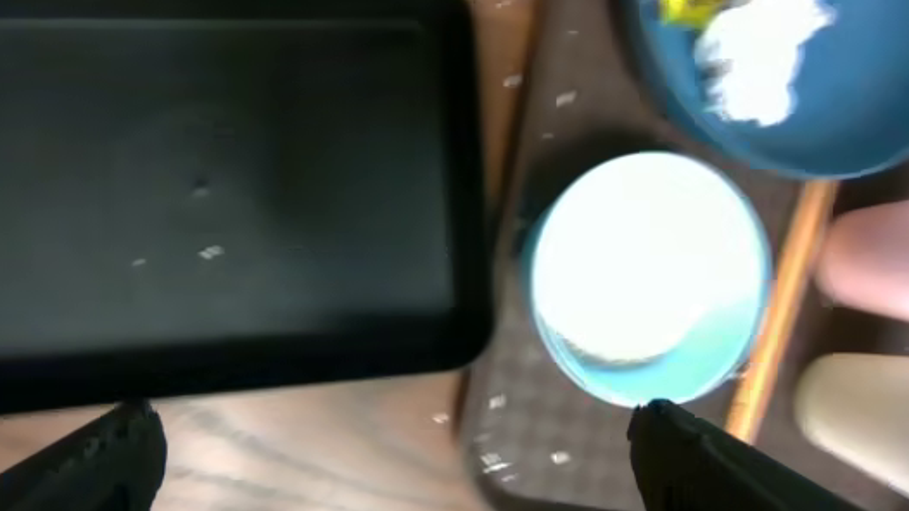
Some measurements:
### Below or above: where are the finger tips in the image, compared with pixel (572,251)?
below

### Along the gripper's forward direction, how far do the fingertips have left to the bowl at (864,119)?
23.4 cm

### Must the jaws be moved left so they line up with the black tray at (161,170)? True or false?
true

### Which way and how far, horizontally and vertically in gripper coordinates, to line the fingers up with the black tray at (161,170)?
11.3 cm to the left; 2.1 cm down

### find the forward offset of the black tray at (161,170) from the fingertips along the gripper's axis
18.7 cm

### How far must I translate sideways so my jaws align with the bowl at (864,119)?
26.1 cm to the right

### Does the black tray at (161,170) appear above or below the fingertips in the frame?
above

